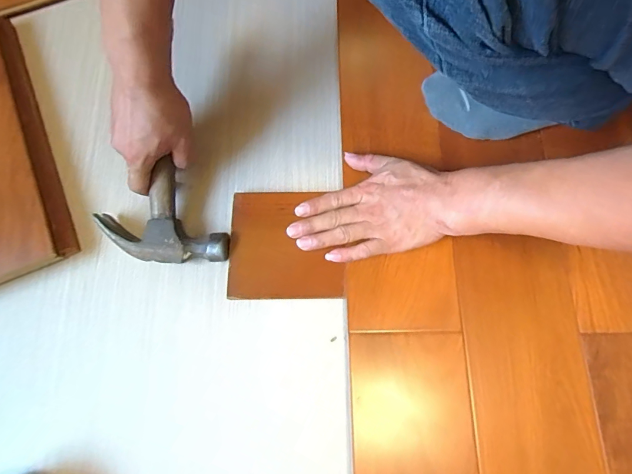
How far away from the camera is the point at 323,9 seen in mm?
553

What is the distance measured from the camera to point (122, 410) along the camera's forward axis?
16.26 inches

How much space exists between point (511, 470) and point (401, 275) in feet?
0.711

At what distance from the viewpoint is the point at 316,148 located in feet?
1.605

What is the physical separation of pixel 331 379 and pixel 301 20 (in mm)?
487

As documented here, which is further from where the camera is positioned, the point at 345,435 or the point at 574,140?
the point at 574,140

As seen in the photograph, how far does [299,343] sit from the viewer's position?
1.407 ft

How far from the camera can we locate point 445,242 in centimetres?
43.8

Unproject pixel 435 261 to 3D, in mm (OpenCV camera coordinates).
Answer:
(135, 28, 432)

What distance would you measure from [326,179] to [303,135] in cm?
6.8

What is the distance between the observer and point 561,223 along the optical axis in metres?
0.305

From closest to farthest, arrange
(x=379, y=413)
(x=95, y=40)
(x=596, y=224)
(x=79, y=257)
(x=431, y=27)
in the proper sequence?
(x=431, y=27)
(x=596, y=224)
(x=379, y=413)
(x=79, y=257)
(x=95, y=40)

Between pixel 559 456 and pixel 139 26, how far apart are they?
22.18 inches

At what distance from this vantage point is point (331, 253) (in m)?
0.425

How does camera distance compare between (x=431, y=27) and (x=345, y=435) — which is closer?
(x=431, y=27)

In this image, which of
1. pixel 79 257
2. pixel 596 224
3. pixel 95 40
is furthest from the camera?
pixel 95 40

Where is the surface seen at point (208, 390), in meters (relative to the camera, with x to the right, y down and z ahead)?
(-0.117, 0.166, 0.414)

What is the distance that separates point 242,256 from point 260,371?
5.03 inches

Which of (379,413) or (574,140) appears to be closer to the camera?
(379,413)

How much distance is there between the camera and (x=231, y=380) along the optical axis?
0.415 m

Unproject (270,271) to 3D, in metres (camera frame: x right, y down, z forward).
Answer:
(-0.051, 0.039, 0.434)

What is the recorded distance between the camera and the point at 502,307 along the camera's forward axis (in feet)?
1.371

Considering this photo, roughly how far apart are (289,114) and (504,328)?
1.196ft
